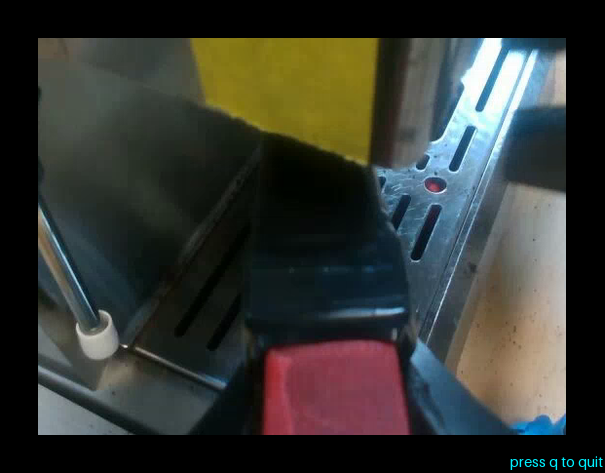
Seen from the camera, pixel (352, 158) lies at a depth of 8.0 centimeters.
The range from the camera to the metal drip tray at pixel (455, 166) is 31.1 centimeters.
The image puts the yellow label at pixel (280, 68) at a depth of 7.5 centimeters.
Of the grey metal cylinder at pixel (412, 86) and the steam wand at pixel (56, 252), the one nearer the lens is the grey metal cylinder.
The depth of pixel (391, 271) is 9.2 centimeters.
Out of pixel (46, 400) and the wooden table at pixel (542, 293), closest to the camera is pixel (46, 400).
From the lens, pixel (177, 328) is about 25.6 centimeters away.
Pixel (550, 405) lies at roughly 29.1 centimeters from the camera.
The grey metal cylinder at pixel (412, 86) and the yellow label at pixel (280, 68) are 1.7 centimeters apart.
